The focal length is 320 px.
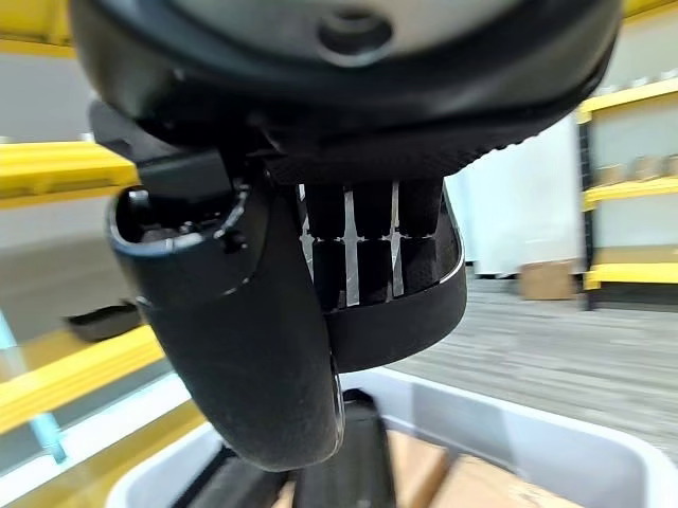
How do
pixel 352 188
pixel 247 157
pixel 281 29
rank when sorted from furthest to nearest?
pixel 352 188, pixel 247 157, pixel 281 29

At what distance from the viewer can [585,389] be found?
1142 mm

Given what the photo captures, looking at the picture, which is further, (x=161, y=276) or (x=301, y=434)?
(x=301, y=434)

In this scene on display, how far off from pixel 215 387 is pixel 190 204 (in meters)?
0.042

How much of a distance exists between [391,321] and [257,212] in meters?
0.056

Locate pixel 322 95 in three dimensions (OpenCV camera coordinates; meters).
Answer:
(-0.002, -0.026, 0.050)

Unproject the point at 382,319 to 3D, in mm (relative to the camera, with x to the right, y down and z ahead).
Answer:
(14, 17, 98)

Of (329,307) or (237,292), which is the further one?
(329,307)

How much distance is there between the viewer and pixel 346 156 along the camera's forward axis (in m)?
0.063

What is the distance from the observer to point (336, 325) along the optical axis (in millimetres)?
97

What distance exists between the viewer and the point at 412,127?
0.183ft

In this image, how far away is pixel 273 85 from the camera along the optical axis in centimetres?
4.8

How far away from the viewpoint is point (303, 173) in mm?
71

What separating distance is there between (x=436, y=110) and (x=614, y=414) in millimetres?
1383

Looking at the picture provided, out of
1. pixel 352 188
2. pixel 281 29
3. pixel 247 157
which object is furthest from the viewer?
pixel 352 188

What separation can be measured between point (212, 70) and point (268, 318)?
4.6 centimetres

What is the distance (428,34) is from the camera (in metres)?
0.046

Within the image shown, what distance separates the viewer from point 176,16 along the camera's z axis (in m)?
0.042

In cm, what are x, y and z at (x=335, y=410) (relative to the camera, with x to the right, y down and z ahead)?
(-0.1, 4.3, 9.5)

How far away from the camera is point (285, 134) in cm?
5.7

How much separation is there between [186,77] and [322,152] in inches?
0.96

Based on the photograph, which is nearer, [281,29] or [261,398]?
[281,29]

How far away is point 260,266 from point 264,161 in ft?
0.070
